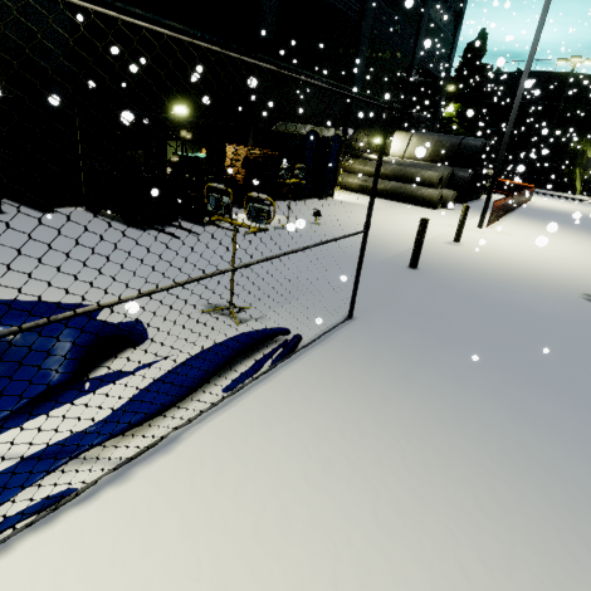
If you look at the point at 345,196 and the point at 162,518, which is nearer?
the point at 162,518

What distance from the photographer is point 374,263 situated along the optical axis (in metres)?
9.89

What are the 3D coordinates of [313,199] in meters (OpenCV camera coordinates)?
(0.88, -4.34, 18.36)

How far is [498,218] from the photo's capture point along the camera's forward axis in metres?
18.3

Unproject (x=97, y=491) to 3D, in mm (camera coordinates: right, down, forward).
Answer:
(-1433, 1426, 2947)

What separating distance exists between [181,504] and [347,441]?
1530 mm

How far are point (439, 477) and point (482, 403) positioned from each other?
1461 mm

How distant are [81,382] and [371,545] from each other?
3.29m

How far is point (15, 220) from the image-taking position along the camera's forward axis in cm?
959

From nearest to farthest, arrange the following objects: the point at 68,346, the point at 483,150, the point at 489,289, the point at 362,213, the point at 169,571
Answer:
1. the point at 169,571
2. the point at 68,346
3. the point at 489,289
4. the point at 362,213
5. the point at 483,150

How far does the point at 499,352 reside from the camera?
576 cm

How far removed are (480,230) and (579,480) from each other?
13.4 metres

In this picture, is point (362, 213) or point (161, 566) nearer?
point (161, 566)

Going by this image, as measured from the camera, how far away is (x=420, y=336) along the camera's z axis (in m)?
5.96

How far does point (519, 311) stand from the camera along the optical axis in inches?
296

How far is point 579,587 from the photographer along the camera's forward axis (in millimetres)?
2579

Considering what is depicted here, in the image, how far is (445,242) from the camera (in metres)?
12.6

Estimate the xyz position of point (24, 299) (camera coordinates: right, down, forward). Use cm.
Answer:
(-387, 7, 596)

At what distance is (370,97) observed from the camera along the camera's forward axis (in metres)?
24.0

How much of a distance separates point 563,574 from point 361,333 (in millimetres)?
3538

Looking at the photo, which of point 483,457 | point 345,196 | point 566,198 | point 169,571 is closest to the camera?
point 169,571

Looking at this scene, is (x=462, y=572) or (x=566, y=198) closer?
(x=462, y=572)

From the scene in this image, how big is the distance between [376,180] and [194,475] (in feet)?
14.0
